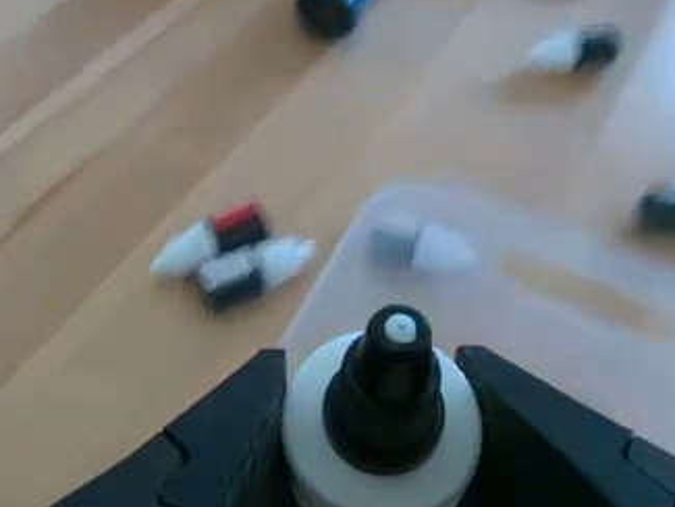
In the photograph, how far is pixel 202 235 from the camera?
264 mm

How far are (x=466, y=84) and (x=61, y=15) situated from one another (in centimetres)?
22.2

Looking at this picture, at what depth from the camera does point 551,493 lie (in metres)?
0.072

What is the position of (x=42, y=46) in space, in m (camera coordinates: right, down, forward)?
(-0.155, -0.109, 0.342)

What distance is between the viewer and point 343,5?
342 millimetres

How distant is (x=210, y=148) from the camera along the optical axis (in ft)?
1.027

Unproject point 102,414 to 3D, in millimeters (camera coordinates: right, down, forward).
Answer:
(-85, 58, 236)

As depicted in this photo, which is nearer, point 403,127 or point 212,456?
point 212,456

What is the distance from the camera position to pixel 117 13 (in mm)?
362

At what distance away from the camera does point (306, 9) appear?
350 mm

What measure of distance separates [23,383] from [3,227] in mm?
74

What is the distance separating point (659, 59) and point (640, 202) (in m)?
0.121

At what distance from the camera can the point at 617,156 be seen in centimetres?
33.7

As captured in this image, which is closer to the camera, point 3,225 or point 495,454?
point 495,454

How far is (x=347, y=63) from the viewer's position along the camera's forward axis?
356mm

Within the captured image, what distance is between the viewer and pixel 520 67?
36.8cm

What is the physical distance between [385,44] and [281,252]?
6.27 inches

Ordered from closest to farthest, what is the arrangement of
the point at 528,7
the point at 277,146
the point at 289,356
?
the point at 289,356
the point at 277,146
the point at 528,7

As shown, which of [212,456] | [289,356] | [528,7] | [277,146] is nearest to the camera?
[212,456]

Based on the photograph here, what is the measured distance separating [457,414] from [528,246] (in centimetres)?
22.0

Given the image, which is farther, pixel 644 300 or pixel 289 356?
pixel 644 300

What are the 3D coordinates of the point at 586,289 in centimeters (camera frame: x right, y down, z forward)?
(10.4, 1.5, 29.0)

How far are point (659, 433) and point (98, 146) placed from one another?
264 millimetres
